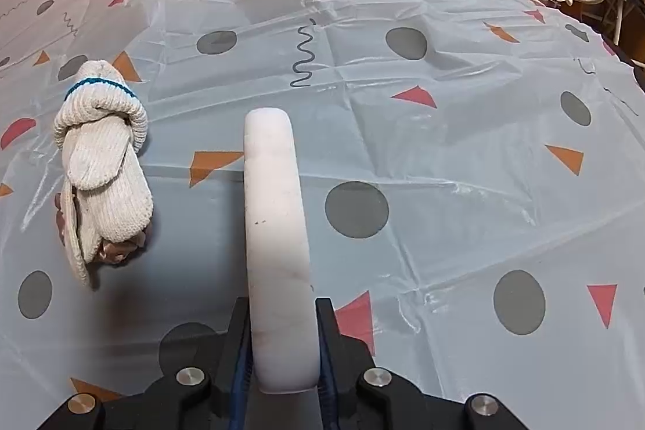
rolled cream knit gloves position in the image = column 105, row 156
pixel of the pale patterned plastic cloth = column 465, row 156
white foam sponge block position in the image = column 276, row 226
